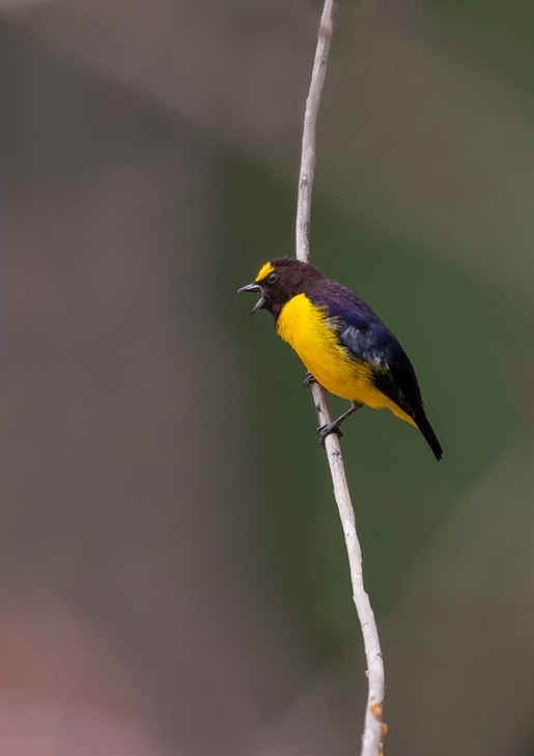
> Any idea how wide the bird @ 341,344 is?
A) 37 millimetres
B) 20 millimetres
A
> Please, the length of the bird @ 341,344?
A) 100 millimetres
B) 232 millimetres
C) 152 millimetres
A
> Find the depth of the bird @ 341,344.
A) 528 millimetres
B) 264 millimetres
A
